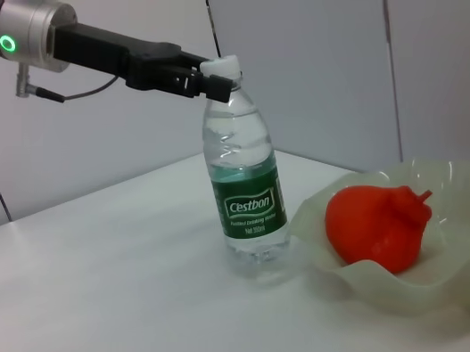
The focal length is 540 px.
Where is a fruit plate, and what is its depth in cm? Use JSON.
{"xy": [464, 272], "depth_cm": 36.1}
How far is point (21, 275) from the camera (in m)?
0.630
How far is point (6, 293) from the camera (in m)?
0.595
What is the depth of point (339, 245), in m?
0.458
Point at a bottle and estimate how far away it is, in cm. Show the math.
Location: (237, 149)
Opposite edges: (216, 60), (266, 261)
Apparent span = √((266 - 216)² + (261 - 60)²) = 207 px
Actual span ≈ 18.8 cm
Depth = focal length × actual span / apparent span = 540 × 18.8 / 207 = 49.0 cm
